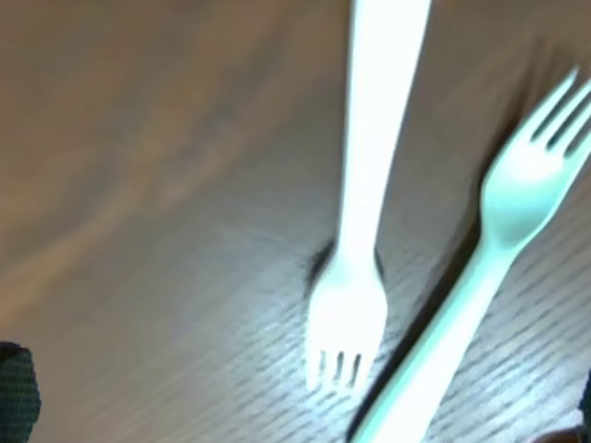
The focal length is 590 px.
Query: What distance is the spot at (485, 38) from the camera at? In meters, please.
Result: 0.174 m.
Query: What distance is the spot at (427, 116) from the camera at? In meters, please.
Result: 0.183 m.
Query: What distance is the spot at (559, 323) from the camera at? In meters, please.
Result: 0.204 m.
